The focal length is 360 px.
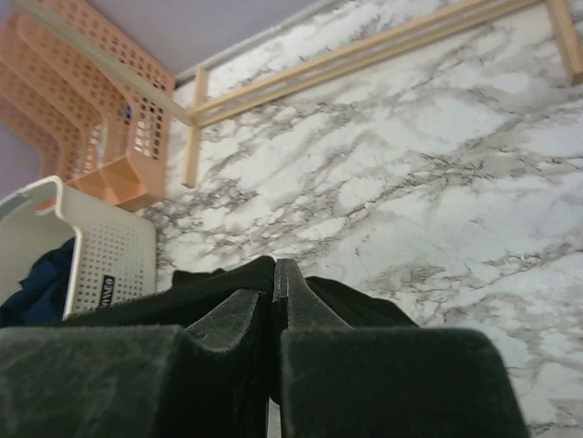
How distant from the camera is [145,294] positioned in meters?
0.618

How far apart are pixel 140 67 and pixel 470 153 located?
2.186ft

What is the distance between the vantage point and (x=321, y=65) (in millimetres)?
565

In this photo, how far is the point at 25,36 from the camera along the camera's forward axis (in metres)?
0.695

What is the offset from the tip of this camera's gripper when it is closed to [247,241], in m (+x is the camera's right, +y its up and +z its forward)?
(-0.067, -0.015, 0.428)

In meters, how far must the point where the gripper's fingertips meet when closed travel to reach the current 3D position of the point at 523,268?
0.343

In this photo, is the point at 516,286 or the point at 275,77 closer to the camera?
the point at 516,286

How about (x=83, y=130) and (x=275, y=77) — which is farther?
(x=83, y=130)

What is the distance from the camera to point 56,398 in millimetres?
30

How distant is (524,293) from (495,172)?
142 millimetres

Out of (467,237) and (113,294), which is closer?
(467,237)

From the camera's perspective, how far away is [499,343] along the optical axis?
1.211 ft

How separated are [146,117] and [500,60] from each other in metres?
0.632

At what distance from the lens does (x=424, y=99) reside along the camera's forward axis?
0.496 m

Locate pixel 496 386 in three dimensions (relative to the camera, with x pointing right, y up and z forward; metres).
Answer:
(0.018, -0.015, 0.031)

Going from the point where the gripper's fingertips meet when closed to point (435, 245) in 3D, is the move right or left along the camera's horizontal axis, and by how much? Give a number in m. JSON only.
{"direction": "right", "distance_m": 0.179}

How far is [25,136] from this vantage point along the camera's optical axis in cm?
81.8

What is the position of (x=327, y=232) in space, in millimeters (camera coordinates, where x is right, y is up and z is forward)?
(49, -16, 510)

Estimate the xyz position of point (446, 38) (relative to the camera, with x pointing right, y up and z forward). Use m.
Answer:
(0.220, 0.260, 0.507)

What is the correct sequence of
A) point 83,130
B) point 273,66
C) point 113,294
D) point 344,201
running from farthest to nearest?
point 83,130 → point 273,66 → point 113,294 → point 344,201

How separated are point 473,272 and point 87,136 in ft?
2.944

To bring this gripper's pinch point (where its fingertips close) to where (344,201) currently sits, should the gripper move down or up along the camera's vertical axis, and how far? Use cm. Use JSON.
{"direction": "up", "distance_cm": 4.6}

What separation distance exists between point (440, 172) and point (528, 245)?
0.435 feet

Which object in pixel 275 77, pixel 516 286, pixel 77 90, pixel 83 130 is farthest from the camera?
pixel 83 130

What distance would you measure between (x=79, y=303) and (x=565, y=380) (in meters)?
0.590

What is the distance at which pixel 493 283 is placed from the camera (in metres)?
0.389

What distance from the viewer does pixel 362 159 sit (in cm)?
51.7
